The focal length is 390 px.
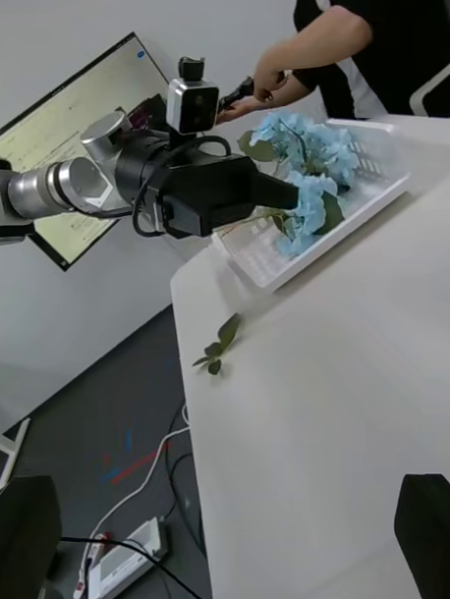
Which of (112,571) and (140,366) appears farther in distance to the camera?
(140,366)

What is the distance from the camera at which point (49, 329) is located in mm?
2671

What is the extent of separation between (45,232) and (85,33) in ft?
3.55

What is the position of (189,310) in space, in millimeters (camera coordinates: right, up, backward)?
(-85, -27, -918)

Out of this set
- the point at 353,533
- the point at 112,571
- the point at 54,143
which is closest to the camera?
the point at 353,533

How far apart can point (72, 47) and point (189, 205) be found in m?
2.20

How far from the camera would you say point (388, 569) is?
337 millimetres

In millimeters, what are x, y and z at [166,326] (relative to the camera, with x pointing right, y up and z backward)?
(-402, -186, -2660)

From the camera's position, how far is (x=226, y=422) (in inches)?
22.96

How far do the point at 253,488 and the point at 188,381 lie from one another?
27.5 cm

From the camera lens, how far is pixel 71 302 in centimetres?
261.3

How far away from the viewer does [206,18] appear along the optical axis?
2.08 meters

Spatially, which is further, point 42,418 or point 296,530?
point 42,418

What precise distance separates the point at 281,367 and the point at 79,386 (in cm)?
261.0

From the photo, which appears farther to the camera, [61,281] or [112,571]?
[61,281]

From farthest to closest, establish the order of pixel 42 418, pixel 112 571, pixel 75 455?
pixel 42 418
pixel 75 455
pixel 112 571

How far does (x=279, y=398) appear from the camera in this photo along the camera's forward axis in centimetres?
55.3

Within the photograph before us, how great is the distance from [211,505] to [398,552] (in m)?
0.23

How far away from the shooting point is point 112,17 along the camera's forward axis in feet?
6.47

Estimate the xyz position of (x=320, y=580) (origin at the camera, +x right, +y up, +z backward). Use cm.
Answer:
(9.0, -26.5, -36.2)

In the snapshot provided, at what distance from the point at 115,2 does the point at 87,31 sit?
0.20 meters

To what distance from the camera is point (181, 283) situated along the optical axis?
1063 millimetres

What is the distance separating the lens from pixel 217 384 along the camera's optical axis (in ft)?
2.17
